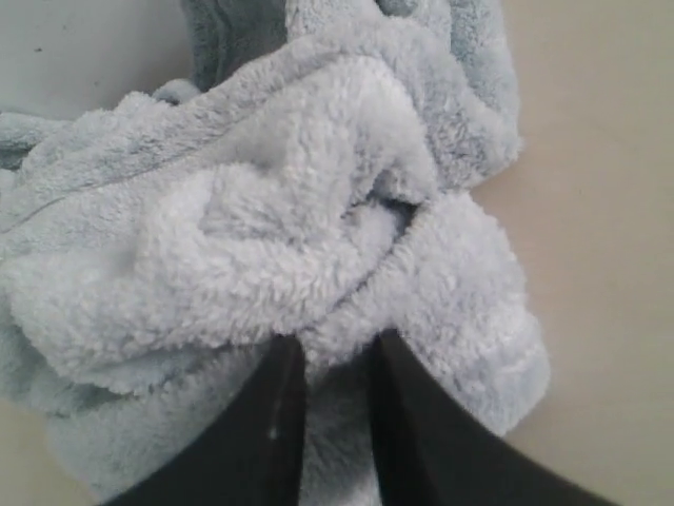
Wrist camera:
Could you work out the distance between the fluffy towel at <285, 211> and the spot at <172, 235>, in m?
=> 0.023
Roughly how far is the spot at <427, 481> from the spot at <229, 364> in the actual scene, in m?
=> 0.065
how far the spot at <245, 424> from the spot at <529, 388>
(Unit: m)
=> 0.075
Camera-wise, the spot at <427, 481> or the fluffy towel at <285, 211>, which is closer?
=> spot at <427, 481>
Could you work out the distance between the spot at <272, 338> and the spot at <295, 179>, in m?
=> 0.035
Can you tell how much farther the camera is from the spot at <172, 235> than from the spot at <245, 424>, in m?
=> 0.027
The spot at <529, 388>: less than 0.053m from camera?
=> No.
